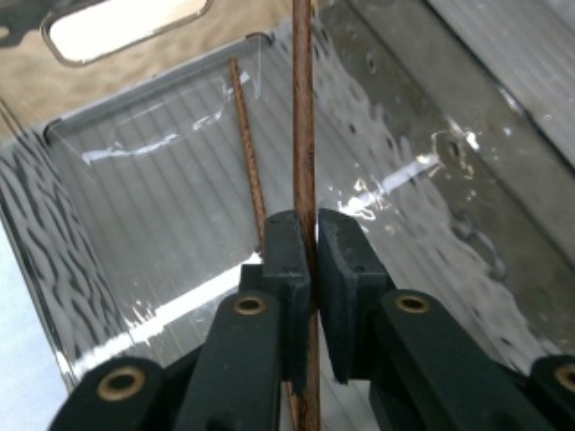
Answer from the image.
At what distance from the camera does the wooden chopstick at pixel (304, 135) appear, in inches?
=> 3.9 in.
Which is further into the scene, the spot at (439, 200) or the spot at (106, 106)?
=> The spot at (106, 106).
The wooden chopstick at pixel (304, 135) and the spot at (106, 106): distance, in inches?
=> 6.8 in.
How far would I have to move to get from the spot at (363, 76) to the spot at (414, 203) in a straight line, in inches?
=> 2.6 in.
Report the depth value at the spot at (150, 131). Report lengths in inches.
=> 8.7 in.
